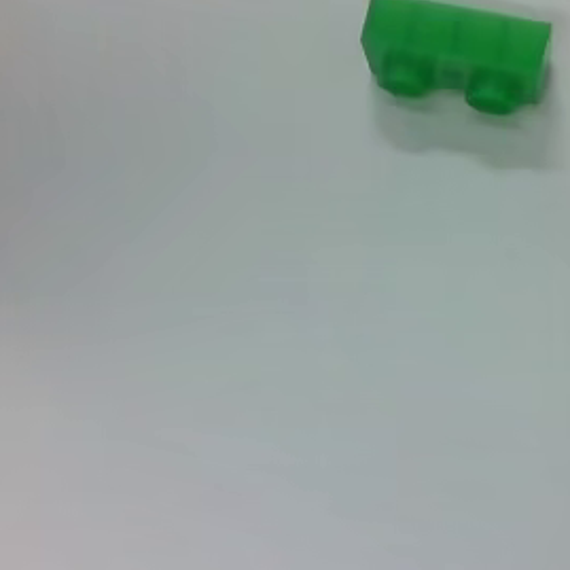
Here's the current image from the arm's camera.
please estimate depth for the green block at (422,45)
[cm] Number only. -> 22.2
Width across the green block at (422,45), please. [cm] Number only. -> 1.4
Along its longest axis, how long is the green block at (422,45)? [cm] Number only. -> 3.3
